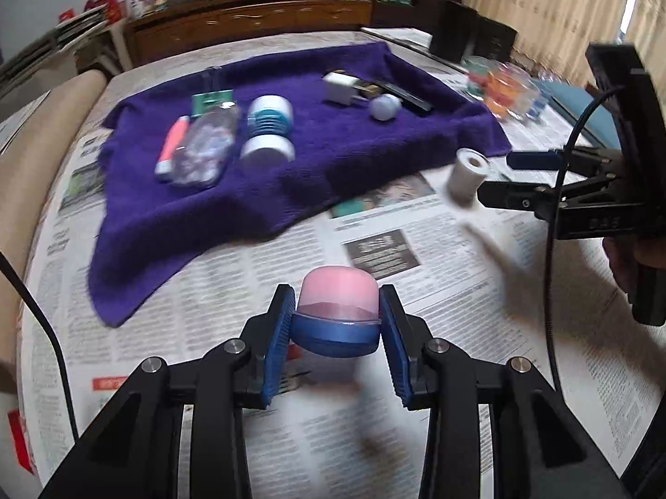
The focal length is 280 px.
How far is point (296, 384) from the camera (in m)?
0.123
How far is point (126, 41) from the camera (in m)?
1.217
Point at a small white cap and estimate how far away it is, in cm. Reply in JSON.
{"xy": [266, 151], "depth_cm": 17.4}
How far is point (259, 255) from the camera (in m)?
0.167
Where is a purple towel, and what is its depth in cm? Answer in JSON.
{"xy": [156, 226], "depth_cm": 13.7}
